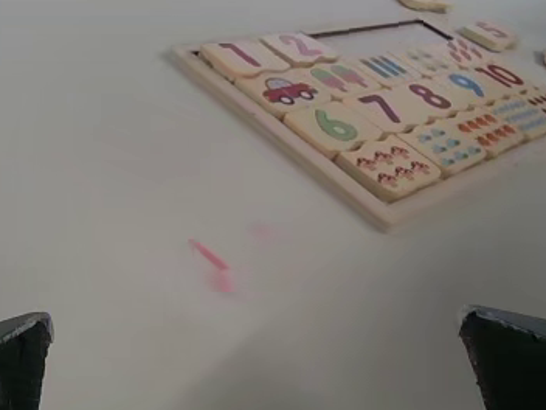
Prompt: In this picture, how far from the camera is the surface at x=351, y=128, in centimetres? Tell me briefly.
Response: The depth is 25.6 cm.

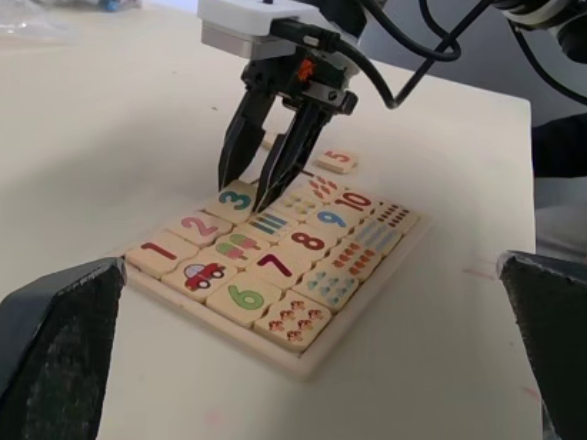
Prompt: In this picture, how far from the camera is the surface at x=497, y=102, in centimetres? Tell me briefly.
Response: The depth is 79.1 cm.

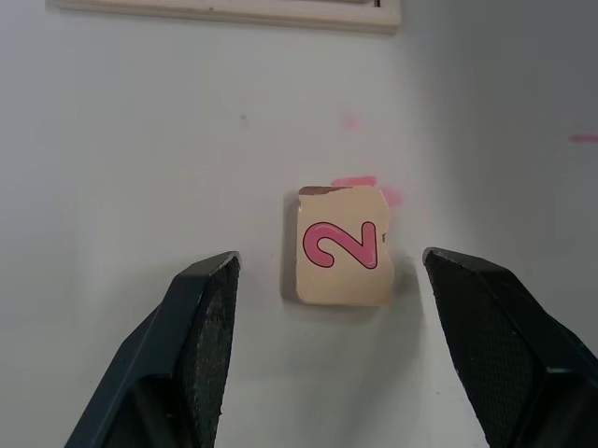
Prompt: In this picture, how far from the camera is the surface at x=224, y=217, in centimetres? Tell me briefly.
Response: The depth is 10.8 cm.

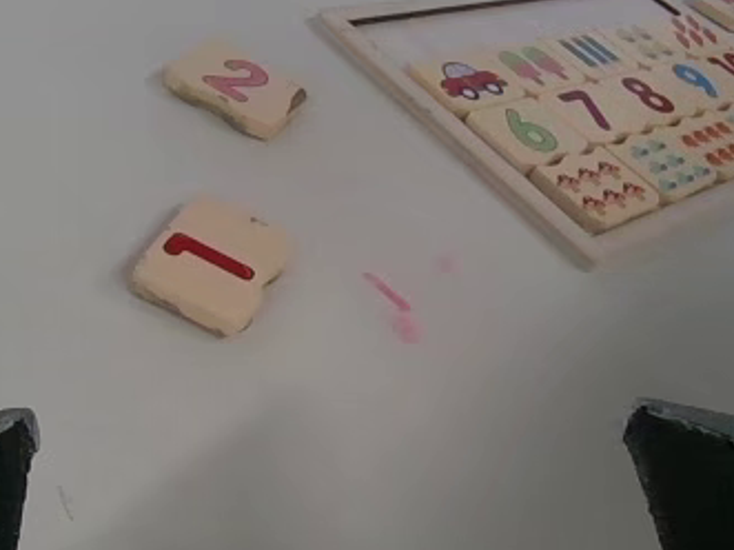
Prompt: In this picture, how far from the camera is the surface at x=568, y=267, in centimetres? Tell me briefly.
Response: The depth is 24.9 cm.

